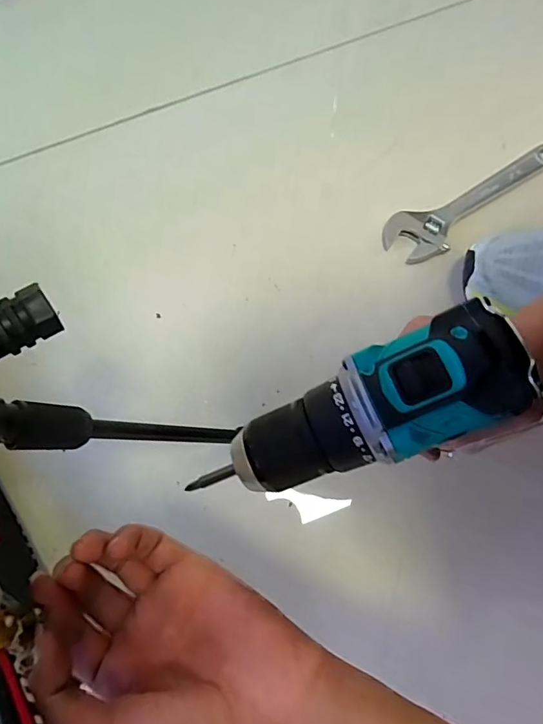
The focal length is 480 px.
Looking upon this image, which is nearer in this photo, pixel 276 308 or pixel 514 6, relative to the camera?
pixel 276 308

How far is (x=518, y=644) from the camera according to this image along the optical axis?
0.41 meters

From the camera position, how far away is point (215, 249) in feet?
1.55

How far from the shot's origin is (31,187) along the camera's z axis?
19.33 inches

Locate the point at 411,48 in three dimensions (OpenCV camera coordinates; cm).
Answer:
(15.4, -34.7, 53.0)

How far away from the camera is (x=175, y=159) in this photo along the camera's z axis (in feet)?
1.62

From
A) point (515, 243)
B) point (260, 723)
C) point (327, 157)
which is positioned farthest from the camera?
point (327, 157)

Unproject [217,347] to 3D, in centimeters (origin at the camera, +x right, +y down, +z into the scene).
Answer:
(-5.2, -1.4, 45.3)

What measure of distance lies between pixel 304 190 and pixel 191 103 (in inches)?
6.22

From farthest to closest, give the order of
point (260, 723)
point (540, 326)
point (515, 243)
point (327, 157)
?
1. point (327, 157)
2. point (515, 243)
3. point (540, 326)
4. point (260, 723)

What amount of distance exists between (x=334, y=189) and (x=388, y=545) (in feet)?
1.16

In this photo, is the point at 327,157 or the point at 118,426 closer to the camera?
the point at 118,426

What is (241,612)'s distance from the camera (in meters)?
0.20

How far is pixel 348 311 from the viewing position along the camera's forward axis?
0.47 metres

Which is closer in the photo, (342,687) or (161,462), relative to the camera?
(342,687)

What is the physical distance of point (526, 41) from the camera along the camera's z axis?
0.54 metres

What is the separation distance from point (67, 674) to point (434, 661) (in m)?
0.33

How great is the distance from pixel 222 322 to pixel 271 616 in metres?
0.30

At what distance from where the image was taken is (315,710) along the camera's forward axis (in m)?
0.17

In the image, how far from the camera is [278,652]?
0.18 m

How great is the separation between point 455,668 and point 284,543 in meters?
0.17

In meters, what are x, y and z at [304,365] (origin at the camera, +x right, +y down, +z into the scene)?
(0.030, 0.003, 0.452)

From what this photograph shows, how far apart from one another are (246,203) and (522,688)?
488mm
